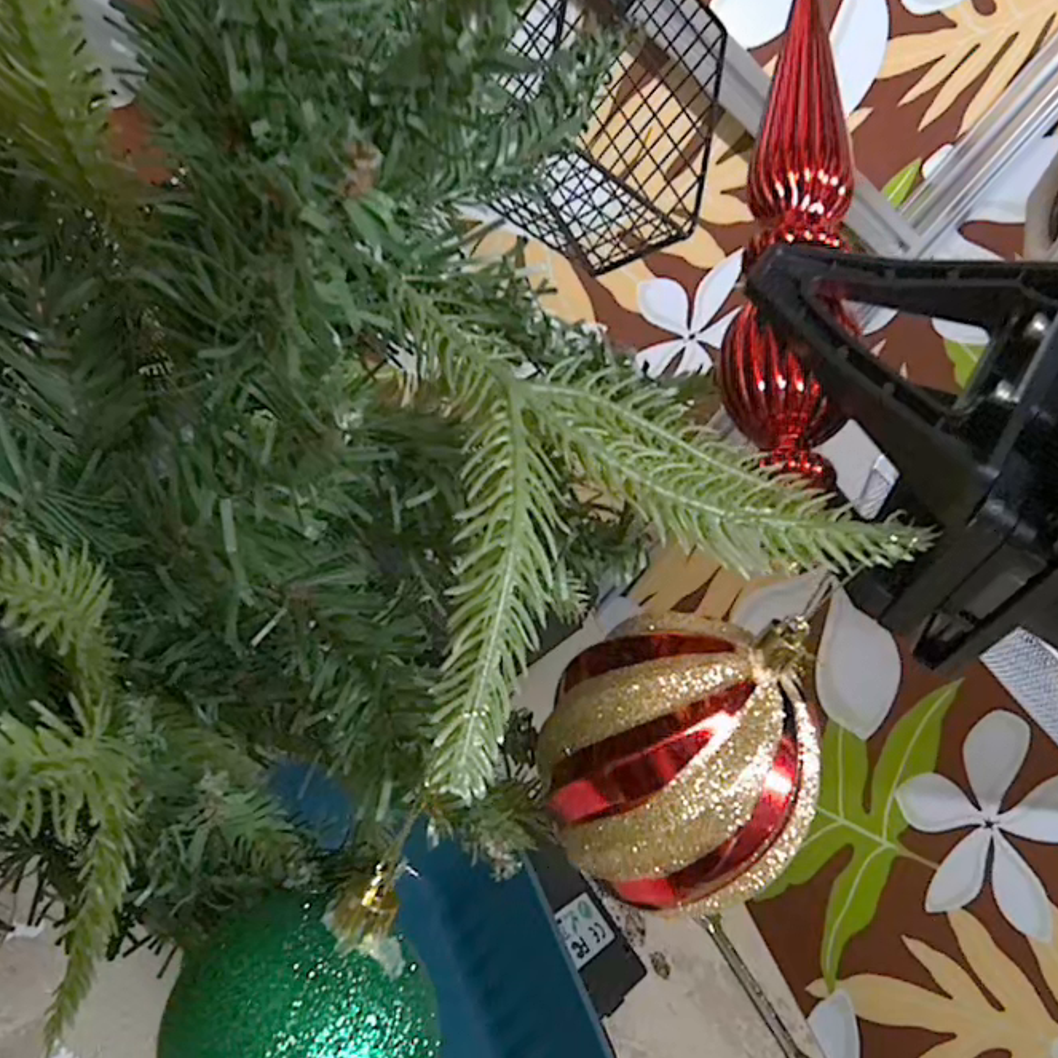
**Question:** Please check if the red-and-gold ball @ (685, 725)'s width goes beyond 30 mm.
**Answer:** Yes.

**Question:** How far into the scene is the green glitter ball @ (345, 1057), counting from the camera, in millimetres? Digits only.
**Answer:** 214

**Question:** How far from the camera would you say the red-and-gold ball @ (685, 725) is, in millimetres? Digits only.
**Answer:** 237

